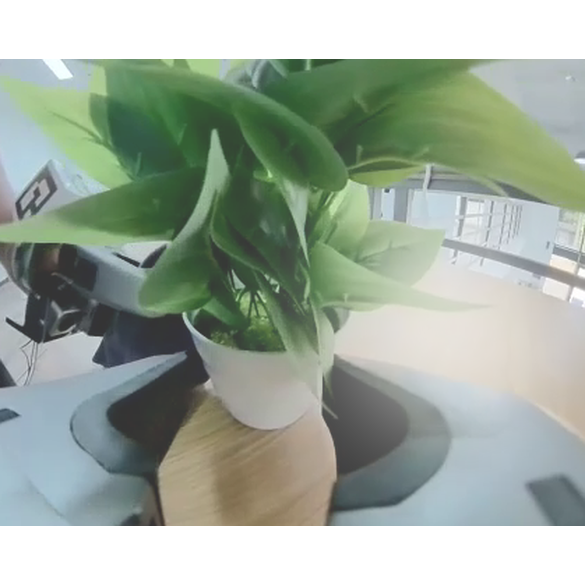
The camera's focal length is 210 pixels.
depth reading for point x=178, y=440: 0.144 metres
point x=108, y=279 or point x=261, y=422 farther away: point x=261, y=422
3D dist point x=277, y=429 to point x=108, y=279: 0.170 metres
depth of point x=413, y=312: 0.311 metres
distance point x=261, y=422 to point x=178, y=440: 0.071 metres
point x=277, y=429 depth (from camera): 0.166 metres
